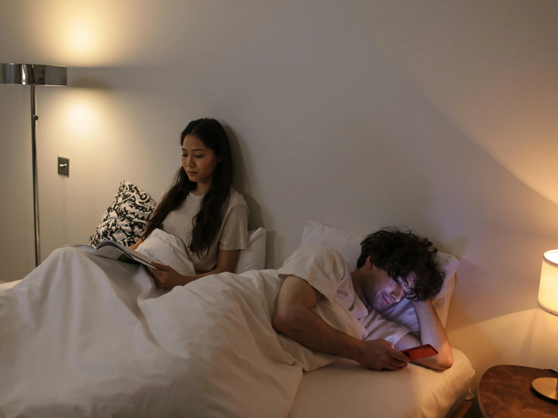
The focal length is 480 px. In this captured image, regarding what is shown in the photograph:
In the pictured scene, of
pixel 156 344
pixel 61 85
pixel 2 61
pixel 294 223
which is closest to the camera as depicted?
pixel 156 344

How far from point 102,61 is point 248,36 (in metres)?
1.08

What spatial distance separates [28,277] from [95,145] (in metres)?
1.53

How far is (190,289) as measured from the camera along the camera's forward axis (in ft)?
4.75

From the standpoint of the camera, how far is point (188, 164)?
2.23m

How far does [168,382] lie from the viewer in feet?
3.65

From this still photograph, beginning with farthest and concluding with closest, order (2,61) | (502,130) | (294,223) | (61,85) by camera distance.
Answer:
1. (2,61)
2. (61,85)
3. (294,223)
4. (502,130)

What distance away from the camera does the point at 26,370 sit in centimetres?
121

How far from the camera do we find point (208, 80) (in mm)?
2337

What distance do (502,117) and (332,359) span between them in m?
0.98

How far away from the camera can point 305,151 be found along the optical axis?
206 centimetres

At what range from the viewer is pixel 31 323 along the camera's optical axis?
1368 mm

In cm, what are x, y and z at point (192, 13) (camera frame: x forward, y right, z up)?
(234, -42, 96)

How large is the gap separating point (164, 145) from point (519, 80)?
5.67ft

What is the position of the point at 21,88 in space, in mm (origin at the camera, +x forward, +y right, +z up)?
(3084, -1644, 770)

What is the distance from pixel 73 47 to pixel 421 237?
234cm

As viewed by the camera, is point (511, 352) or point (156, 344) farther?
point (511, 352)

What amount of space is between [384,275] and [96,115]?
2025mm

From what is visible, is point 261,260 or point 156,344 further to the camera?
point 261,260

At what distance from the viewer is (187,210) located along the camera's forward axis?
7.52 feet

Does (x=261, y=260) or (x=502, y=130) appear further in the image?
(x=261, y=260)

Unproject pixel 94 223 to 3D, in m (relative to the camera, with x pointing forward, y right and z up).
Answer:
(3.00, -1.15, -0.09)

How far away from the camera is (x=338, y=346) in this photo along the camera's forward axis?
151 cm
